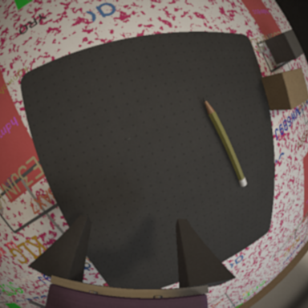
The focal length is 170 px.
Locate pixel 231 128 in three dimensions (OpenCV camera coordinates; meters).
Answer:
(0.083, -0.028, 0.163)

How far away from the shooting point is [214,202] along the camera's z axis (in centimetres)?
17.4

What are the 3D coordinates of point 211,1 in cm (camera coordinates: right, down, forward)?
(7.5, -19.0, 13.4)

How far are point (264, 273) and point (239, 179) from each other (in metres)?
0.318

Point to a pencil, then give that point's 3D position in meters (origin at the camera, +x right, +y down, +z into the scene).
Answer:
(225, 143), at (0.073, -0.011, 0.156)

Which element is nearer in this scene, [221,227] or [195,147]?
[195,147]

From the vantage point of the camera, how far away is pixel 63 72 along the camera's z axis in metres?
0.118

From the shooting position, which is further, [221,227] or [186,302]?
[221,227]

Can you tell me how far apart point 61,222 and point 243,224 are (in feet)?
0.748

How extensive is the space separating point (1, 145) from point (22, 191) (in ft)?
0.170

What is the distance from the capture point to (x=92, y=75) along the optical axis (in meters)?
0.125

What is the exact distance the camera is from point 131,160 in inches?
5.70

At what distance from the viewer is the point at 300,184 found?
22.3cm

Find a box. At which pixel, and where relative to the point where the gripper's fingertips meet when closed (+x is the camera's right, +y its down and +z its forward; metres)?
(285, 90), offset (0.167, -0.123, 0.019)

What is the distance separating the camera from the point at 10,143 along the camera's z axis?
0.380 ft

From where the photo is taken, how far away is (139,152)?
0.477 feet

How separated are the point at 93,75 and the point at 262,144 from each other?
20.5 cm

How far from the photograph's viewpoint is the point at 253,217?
0.648 feet

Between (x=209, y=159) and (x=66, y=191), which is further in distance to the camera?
(x=209, y=159)

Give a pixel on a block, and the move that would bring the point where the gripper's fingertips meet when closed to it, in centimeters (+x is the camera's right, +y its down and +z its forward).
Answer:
(284,46), offset (19.0, -19.1, 2.0)
